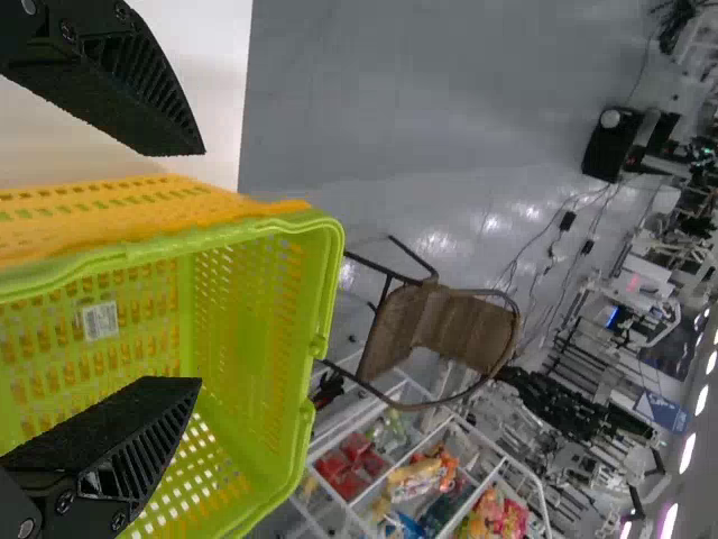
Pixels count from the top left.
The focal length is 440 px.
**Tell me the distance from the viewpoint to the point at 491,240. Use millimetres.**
3153 millimetres

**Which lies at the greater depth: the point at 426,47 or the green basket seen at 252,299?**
the point at 426,47

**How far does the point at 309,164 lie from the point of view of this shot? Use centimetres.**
157.4 centimetres

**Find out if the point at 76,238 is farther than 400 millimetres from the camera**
no

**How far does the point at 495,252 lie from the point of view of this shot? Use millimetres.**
3284 millimetres

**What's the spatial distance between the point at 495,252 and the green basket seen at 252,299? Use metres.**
3.070 metres

